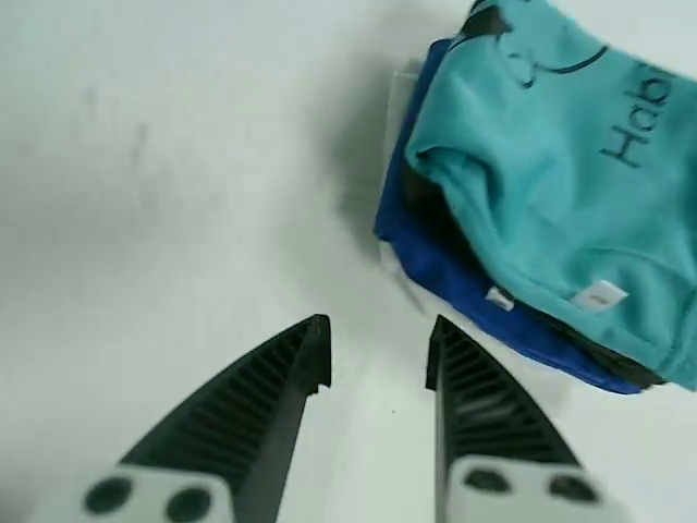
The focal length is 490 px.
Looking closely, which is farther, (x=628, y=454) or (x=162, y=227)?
(x=628, y=454)

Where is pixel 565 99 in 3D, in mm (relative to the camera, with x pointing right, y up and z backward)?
(93, 73, -222)

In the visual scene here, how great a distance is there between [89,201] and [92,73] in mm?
59

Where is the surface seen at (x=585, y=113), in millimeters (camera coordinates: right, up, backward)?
(103, 67, -224)

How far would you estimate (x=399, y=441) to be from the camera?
235mm

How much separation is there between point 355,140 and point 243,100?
0.059m

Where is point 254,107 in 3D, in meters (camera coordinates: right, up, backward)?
(-0.052, 0.076, -0.242)

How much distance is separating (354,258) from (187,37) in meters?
0.133

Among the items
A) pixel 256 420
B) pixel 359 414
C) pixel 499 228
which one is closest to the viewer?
pixel 256 420

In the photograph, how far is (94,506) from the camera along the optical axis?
7.0 cm

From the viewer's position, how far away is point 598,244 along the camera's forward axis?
209mm

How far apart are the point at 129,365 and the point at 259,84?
145mm

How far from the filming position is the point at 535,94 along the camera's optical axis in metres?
0.212

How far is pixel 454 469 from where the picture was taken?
0.077 m

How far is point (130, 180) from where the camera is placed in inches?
8.59

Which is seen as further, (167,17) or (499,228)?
(167,17)

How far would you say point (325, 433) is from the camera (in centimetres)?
22.5

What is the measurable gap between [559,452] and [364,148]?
0.197 m

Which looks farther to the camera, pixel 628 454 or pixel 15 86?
pixel 628 454

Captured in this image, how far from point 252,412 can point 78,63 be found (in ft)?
0.658

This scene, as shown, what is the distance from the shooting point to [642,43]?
331 mm

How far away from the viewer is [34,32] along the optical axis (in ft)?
0.708

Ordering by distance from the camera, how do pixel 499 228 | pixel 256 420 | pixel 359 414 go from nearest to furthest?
pixel 256 420, pixel 499 228, pixel 359 414
